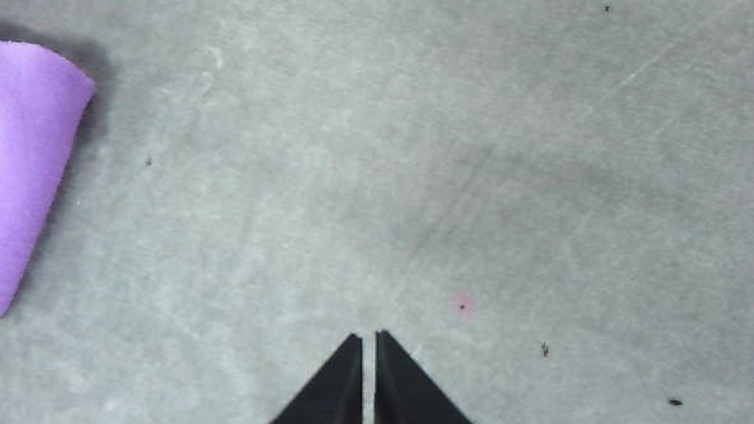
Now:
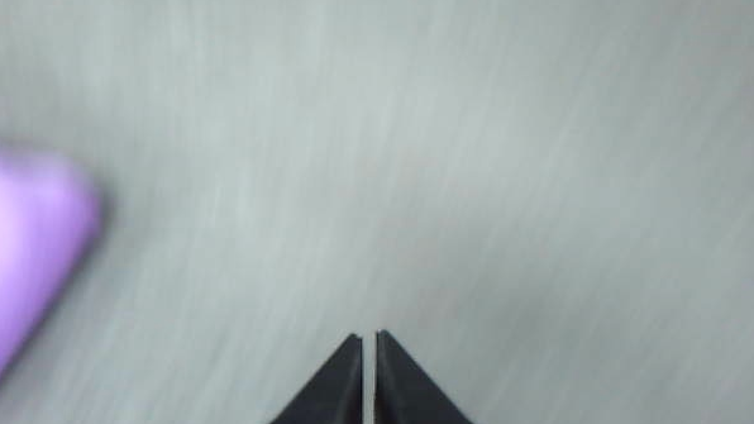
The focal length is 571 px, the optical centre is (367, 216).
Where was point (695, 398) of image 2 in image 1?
out of view
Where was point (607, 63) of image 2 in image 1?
out of view
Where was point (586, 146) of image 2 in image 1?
out of view
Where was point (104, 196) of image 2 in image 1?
[91, 62]
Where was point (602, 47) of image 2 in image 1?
out of view
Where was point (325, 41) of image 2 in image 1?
out of view
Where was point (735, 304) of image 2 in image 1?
out of view
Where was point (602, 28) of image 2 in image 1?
out of view
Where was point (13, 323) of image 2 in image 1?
[18, 222]
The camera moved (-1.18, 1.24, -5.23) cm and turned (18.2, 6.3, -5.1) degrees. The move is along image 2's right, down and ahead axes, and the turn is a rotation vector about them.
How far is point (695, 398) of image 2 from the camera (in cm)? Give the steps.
In image 1: out of view, so can't triangulate
Depth ≈ 28.4 cm
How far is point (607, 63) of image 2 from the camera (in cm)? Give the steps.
In image 1: out of view, so can't triangulate
Depth ≈ 38.0 cm
